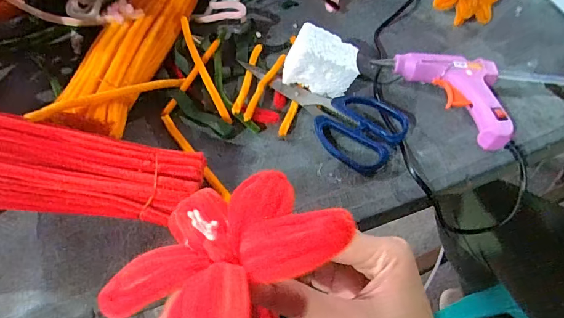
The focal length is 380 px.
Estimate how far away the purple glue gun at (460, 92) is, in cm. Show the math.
Edge pixels: (397, 54), (505, 146)
True size ≈ 14.0 cm
Size in pixels = √((505 - 397)² + (146 - 54)²) = 142 px
Depth = focal length · true size / size in pixels = 380 · 14.0 / 142 = 37.5 cm
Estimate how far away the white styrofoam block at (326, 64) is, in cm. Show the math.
Edge pixels: (291, 46), (356, 77)
True size ≈ 6.9 cm
Size in pixels = √((356 - 291)² + (77 - 46)²) = 72 px
Depth = focal length · true size / size in pixels = 380 · 6.9 / 72 = 36.4 cm
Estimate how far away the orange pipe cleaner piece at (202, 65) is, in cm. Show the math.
Edge pixels: (180, 18), (225, 120)
True size ≈ 11.2 cm
Size in pixels = √((225 - 180)² + (120 - 18)²) = 111 px
Depth = focal length · true size / size in pixels = 380 · 11.2 / 111 = 38.3 cm
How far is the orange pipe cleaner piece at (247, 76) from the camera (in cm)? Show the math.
Edge pixels: (260, 44), (234, 114)
True size ≈ 7.5 cm
Size in pixels = √((260 - 234)² + (114 - 44)²) = 75 px
Depth = focal length · true size / size in pixels = 380 · 7.5 / 75 = 38.0 cm
